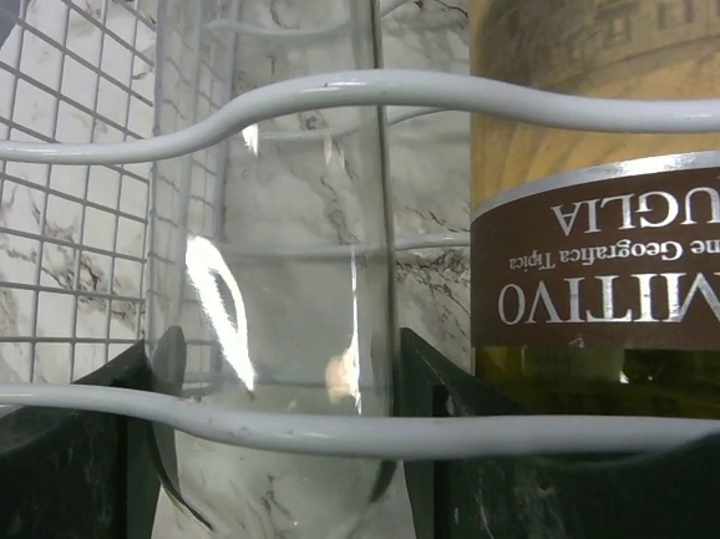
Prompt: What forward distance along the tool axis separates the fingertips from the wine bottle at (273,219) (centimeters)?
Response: Approx. 2.0 cm

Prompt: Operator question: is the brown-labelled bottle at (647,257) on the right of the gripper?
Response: Yes

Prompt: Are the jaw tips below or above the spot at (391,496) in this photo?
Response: Above

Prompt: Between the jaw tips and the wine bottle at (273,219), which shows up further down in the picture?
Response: The jaw tips

